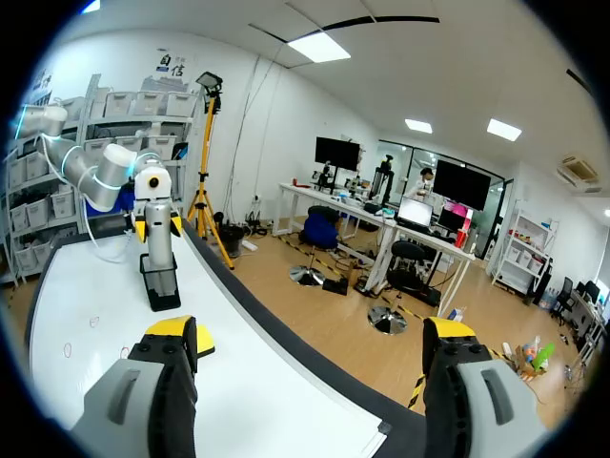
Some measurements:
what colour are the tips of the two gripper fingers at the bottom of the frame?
yellow
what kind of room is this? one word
lab
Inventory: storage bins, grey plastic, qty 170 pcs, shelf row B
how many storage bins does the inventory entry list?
170 pcs
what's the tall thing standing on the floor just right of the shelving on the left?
a tripod
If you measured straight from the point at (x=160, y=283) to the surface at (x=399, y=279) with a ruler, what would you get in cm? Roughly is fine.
Roughly 152 centimetres.
